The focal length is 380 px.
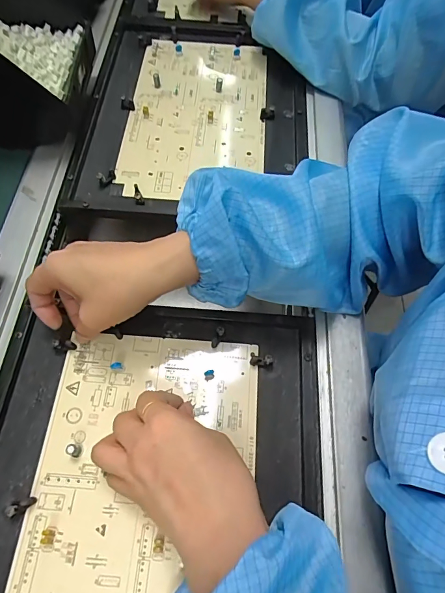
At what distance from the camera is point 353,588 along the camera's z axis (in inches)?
10.57

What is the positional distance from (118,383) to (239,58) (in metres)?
0.471

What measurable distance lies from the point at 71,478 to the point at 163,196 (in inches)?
11.58

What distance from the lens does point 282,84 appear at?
1.690 feet

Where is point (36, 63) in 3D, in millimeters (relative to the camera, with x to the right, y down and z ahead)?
(-209, -262, 422)

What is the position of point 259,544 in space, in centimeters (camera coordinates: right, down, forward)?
(1.9, 12.9, 19.5)

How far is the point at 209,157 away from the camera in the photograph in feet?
1.489

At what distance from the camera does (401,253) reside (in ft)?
1.025

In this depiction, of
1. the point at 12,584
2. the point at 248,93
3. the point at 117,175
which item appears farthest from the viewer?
the point at 248,93

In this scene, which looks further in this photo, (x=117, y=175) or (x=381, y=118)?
(x=117, y=175)

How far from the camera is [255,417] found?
0.327 metres

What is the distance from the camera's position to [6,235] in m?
0.386

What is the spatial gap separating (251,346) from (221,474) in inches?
5.48

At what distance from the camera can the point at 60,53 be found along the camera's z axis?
16.61 inches

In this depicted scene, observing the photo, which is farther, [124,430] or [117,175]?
[117,175]

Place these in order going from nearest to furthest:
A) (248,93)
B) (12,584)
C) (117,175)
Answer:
(12,584) < (117,175) < (248,93)

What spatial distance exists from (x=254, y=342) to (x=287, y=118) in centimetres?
31.0

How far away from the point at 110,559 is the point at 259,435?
0.144 metres

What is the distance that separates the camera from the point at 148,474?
239 mm

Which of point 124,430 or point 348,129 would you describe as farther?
point 348,129

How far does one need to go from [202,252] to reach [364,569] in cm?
25.8

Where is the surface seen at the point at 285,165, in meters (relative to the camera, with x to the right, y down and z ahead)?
(0.076, -0.157, 0.450)

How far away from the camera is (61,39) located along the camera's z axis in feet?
1.450
